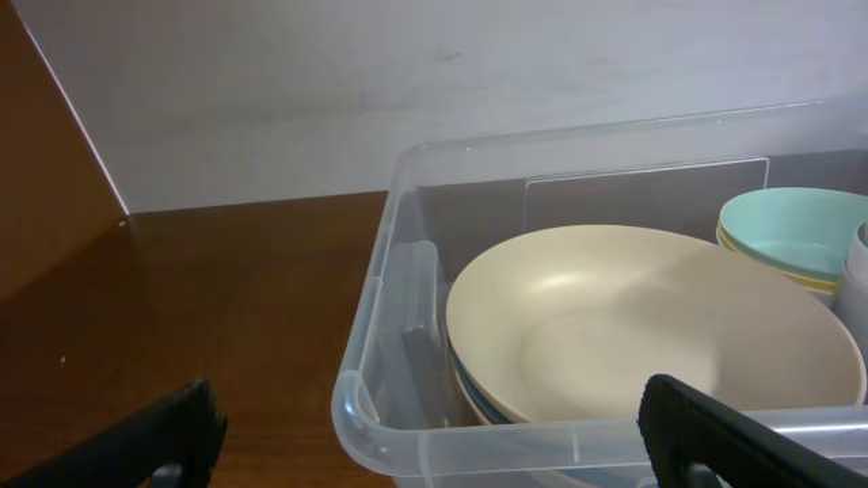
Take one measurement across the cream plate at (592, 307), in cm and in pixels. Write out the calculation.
Actual size ≈ 20.5 cm
Edge pixels: (450, 329), (827, 309)
Size in the image = √((827 − 450)² + (329 − 309)²) = 378 px
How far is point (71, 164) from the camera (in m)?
0.61
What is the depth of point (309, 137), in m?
0.60
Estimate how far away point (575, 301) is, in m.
0.32
